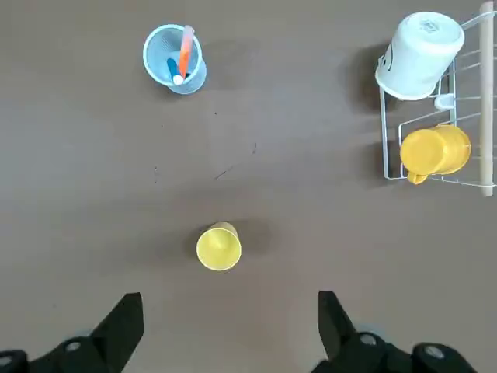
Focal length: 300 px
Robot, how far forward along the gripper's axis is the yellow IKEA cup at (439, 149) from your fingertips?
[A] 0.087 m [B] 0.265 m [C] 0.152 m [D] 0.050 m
[B]
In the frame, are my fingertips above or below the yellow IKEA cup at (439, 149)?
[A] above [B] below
[B]
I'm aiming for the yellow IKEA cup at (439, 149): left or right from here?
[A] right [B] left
[A]
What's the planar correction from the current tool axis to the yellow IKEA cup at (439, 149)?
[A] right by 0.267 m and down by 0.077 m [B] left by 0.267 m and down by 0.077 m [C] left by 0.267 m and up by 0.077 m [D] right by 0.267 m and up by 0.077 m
[D]
